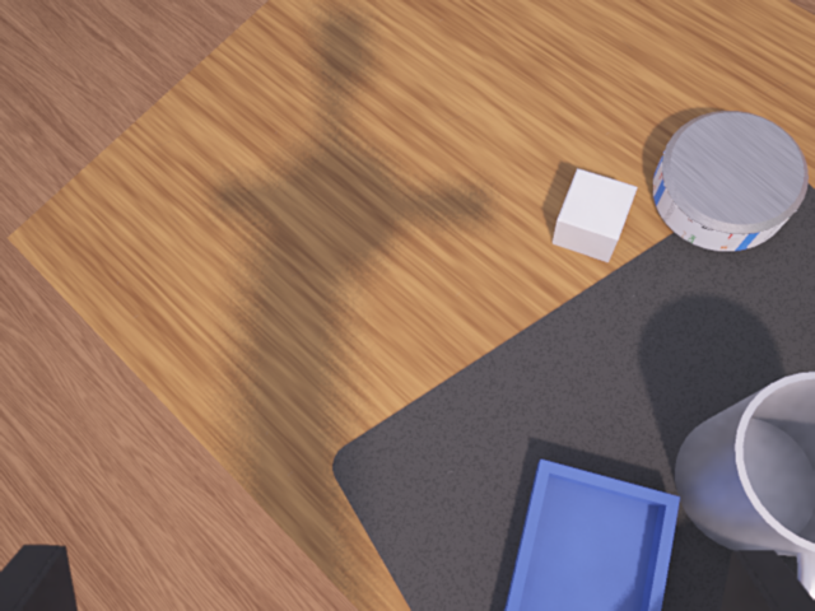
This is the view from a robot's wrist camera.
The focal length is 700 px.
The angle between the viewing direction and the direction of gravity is 20°.
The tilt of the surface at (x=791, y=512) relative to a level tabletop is 0°.
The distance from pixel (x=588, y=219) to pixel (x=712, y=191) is 3.0in.
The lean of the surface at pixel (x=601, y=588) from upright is 90°.
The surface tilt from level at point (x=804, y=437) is 90°.
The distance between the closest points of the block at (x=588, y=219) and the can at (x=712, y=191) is 0.7in.
